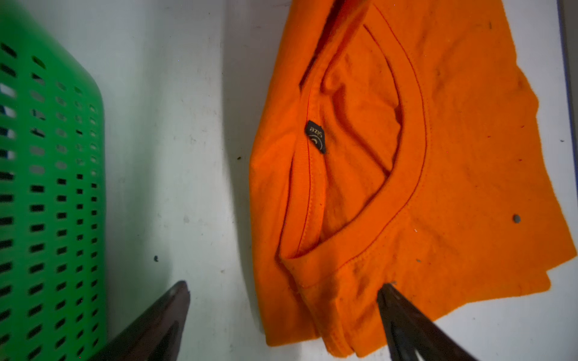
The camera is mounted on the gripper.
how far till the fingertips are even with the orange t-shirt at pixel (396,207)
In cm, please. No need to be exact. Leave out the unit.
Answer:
5
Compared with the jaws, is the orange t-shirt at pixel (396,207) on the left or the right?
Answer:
right
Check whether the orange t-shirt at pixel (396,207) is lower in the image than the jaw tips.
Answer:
nope
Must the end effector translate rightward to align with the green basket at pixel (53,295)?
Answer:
nope
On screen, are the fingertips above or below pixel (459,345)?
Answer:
above
